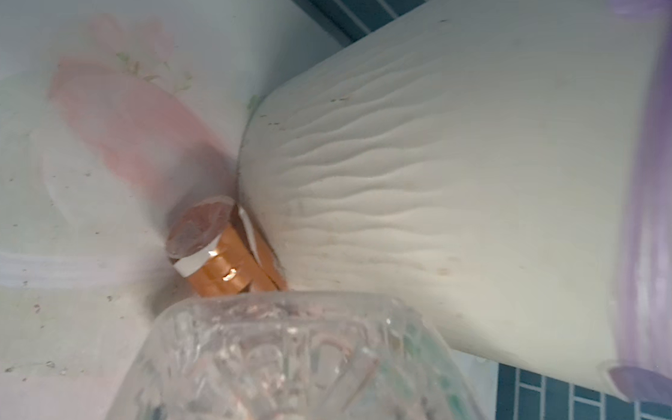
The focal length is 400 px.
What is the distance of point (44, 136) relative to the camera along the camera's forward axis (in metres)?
0.24

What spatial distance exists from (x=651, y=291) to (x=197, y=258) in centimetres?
22.3

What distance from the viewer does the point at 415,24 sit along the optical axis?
0.24 metres

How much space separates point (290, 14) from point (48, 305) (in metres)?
0.32

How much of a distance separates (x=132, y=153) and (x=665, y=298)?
0.976 feet

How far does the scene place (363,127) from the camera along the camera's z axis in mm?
240

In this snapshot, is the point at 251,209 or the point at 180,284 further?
the point at 251,209

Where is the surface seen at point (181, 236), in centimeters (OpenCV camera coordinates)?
(-10.9, 1.8, 27.2)

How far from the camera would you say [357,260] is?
26.0 centimetres

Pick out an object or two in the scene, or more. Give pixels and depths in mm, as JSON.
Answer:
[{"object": "bin", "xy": [450, 175], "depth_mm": 199}]

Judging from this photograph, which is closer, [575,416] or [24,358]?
[24,358]

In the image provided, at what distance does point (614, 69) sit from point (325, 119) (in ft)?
0.51

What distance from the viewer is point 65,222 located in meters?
0.24

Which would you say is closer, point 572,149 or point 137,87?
point 572,149

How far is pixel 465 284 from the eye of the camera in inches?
8.39

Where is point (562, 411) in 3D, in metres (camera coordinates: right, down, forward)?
(0.365, 0.307, 0.716)

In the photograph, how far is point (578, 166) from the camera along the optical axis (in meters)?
0.16

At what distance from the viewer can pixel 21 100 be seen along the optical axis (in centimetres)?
22.8
